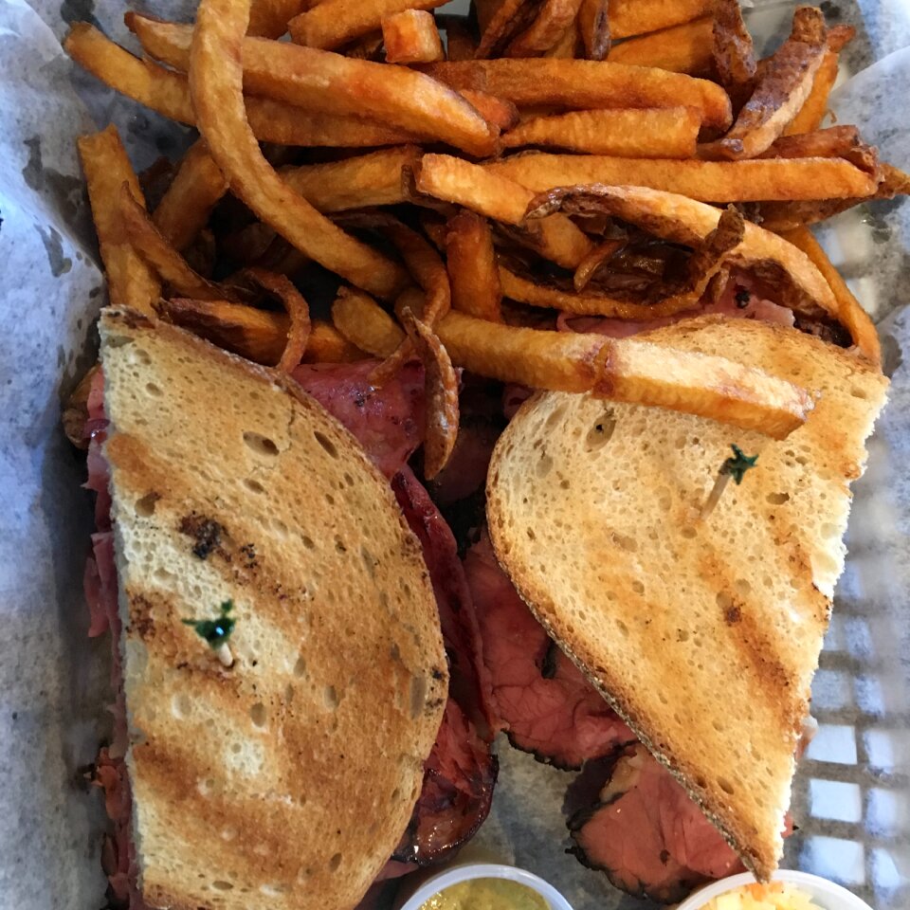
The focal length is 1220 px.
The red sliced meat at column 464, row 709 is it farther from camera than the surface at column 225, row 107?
yes
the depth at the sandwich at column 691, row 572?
about 26.8 centimetres
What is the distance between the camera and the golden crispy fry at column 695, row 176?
about 26.7 centimetres
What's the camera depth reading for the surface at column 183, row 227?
about 27.7 centimetres
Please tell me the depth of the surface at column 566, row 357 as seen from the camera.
about 24.3 centimetres
